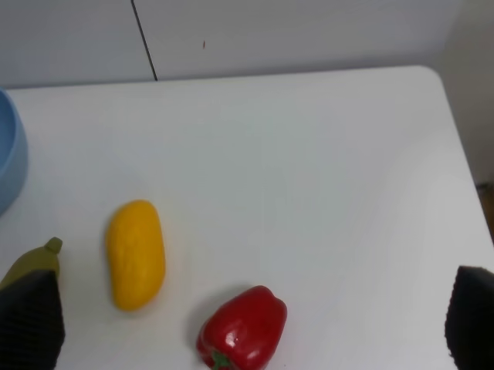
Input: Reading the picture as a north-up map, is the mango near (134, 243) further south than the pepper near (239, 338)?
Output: no
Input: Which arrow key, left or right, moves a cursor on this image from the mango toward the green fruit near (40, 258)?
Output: left
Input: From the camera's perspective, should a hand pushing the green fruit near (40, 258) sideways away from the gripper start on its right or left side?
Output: right
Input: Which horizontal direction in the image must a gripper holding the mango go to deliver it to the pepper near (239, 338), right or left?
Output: right
